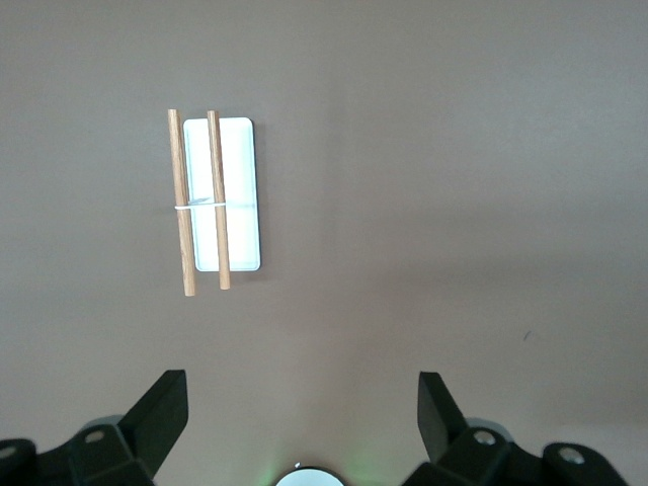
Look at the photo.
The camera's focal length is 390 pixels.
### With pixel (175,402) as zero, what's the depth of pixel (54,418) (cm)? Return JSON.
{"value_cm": 56.6}

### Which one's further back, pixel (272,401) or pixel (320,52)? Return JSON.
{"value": "pixel (272,401)"}

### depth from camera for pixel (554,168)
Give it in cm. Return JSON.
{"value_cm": 60.9}

